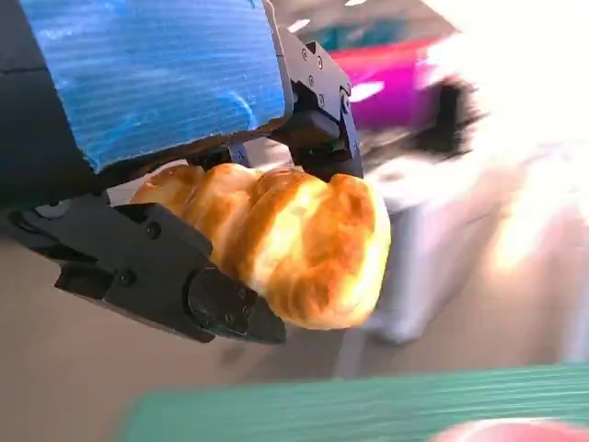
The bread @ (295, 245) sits 127 millimeters from the camera.
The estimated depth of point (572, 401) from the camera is 402 millimeters.
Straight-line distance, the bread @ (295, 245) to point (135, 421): 360 millimeters.
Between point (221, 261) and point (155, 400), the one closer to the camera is point (221, 261).
